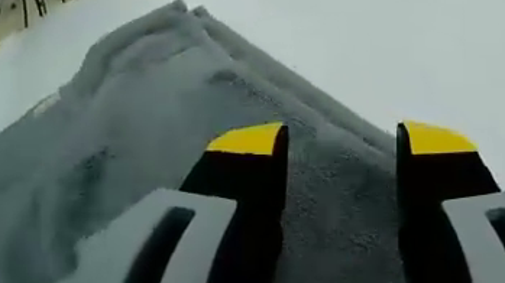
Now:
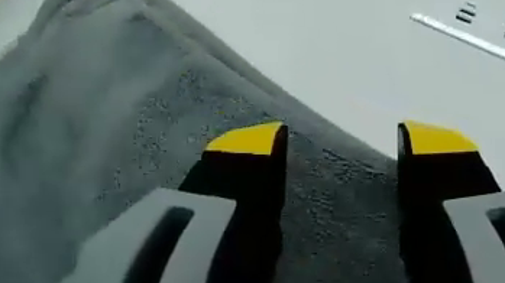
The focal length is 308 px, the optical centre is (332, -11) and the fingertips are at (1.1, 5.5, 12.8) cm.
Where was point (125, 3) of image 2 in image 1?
[199, 52]
